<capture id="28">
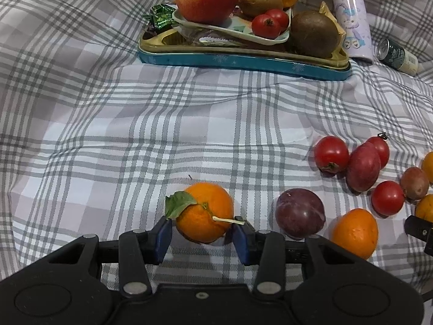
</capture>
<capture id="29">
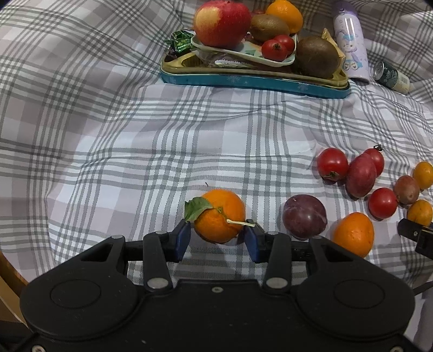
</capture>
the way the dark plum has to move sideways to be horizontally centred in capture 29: left.
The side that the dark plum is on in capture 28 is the right.
